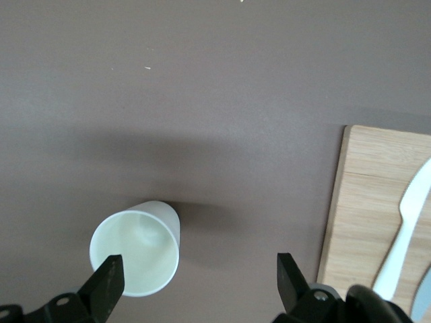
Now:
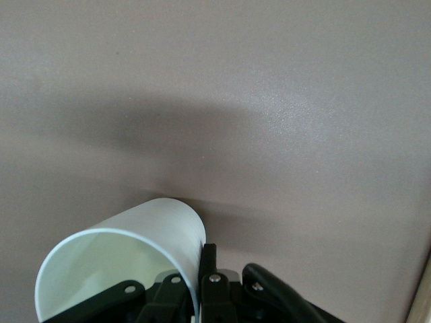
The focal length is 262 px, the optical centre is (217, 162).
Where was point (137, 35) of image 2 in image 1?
[138, 95]
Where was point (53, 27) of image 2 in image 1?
[84, 92]
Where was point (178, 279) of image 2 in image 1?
on the gripper
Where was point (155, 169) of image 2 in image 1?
[153, 180]
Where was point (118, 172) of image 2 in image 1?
[128, 184]
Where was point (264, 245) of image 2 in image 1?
[229, 228]
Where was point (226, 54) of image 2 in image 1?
[195, 104]
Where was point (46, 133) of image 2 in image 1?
[79, 160]
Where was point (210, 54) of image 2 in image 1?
[185, 104]
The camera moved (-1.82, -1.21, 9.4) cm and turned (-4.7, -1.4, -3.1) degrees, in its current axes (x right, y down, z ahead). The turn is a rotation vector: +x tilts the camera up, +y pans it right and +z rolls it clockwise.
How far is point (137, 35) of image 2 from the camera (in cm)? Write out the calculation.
Match in image 1: (138, 95)
Lens distortion: small
Without the rotation = (138, 95) rotated by (4.7, 1.4, 3.1) degrees = (147, 68)
Shift in y = 68 − 35 = 33 px
Pixels from centre = 68 − 162 = -94 px
Depth = (focal length × move down − pixels from centre × move ahead) ÷ shift = (262 × (-1.21) − (-94) × 9.4) ÷ 33 = (-317.02 − (-883.6)) ÷ 33 = 566.58 ÷ 33 = 17.2 cm
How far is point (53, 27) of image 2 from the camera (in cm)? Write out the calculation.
Match in image 1: (84, 92)
Lens distortion: small
Without the rotation = (84, 92) rotated by (4.7, 1.4, 3.1) degrees = (93, 62)
Shift in x = 93 − 53 = 40 px
Pixels from centre = 93 − 217 = -124 px
Depth = (focal length × move right − pixels from centre × move ahead) ÷ shift = (262 × (-1.82) − (-124) × 9.4) ÷ 40 = (-476.84 − (-1165.6)) ÷ 40 = 688.76 ÷ 40 = 17.2 cm
